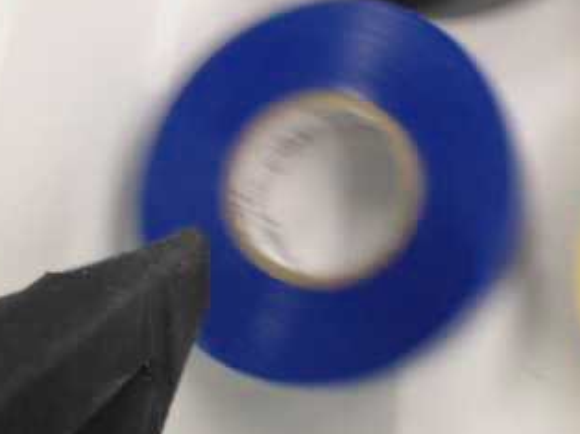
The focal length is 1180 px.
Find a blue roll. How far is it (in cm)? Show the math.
Location: (279, 325)
Edge pixels: (246, 30), (415, 346)
Span in pixels = sqrt((415 - 246)^2 + (346 - 30)^2) = 358 px
Actual span ≈ 6.9 cm
Depth = focal length * actual span / span in pixels = 1180 * 6.9 / 358 = 22.7 cm
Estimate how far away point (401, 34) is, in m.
0.219
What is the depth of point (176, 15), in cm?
24.6
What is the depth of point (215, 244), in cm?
22.4
